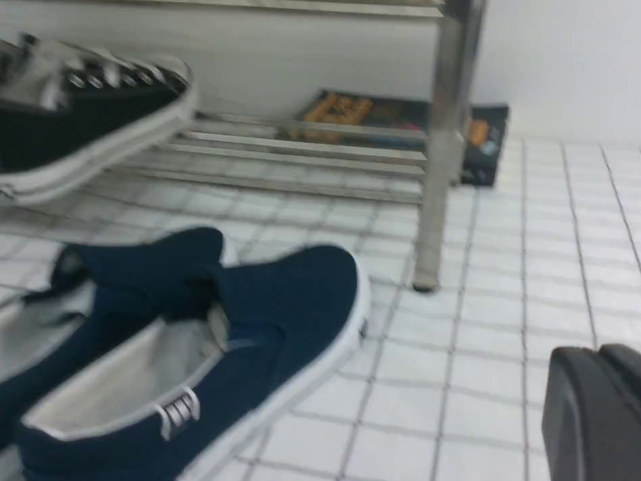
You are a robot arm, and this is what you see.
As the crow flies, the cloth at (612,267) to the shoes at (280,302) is 315 mm.
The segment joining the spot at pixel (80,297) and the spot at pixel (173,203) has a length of 268 mm.
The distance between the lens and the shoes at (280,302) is 395 mm.
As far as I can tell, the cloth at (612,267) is 533 mm from the camera.
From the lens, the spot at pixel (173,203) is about 647 mm away.
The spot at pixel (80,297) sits 390 mm from the camera.
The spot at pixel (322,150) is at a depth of 695 mm.
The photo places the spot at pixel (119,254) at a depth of 401 mm.
